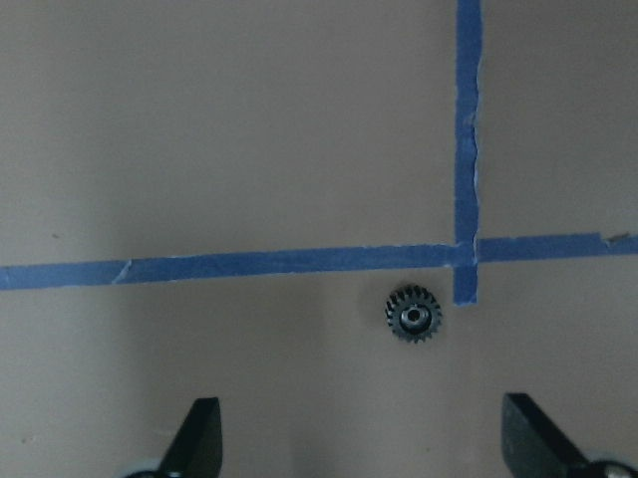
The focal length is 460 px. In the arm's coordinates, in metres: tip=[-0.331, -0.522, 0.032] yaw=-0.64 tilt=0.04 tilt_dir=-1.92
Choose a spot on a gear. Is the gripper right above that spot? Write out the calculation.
Gear: at (413, 311)
Going straight down, the gripper lands at: (350, 362)
Offset right in the picture ≈ 0.025 m
Offset up in the picture ≈ 0.023 m
Picture right, in the arm's axes = (cos(yaw), sin(yaw)) = (cos(-0.64), sin(-0.64)) = (0.802, -0.597)
Picture up, in the arm's axes = (-sin(yaw), cos(yaw)) = (0.597, 0.802)
Move = offset right × picture right + offset up × picture up = 0.025 × (0.802, -0.597) + 0.023 × (0.597, 0.802) = (0.034, 0.004) m
Goal = tip + move = (-0.331, -0.522) + (0.034, 0.004) = (-0.297, -0.518) m
Length of the move = √(0.034² + 0.004²) = 0.034 m
Lined up (within 0.02 m)? 0.034 ≥ 0.02, so no
